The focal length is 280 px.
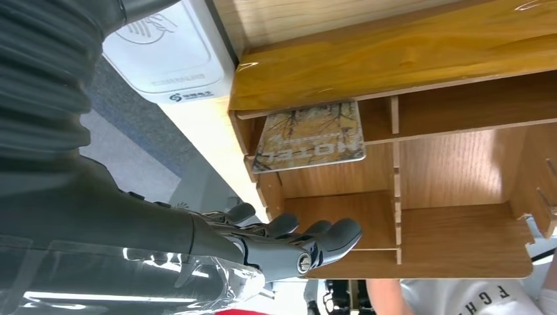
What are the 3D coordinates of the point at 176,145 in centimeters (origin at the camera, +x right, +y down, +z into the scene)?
(-60.8, -9.1, 169.1)

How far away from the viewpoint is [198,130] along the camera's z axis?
11.97 inches

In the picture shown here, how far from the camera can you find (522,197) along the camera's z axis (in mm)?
220

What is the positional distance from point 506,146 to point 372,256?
0.445 feet

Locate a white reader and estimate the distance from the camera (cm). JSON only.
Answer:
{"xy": [161, 56], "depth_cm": 19.1}

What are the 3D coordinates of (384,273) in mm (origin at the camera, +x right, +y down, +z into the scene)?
(89, 94, 235)

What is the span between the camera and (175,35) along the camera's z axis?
0.590 feet

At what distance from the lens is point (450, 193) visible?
244 mm

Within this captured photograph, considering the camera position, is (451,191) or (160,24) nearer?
(160,24)

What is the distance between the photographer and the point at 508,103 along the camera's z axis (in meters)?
0.158

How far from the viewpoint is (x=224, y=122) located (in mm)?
290

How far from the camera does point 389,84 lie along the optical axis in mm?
153

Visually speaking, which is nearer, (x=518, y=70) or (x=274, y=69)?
(x=518, y=70)

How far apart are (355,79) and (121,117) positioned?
1.610 meters

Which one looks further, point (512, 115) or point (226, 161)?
point (226, 161)

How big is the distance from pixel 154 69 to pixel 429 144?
0.212 meters

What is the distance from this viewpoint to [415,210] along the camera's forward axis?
25.8 centimetres

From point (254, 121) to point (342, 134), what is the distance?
0.082 m
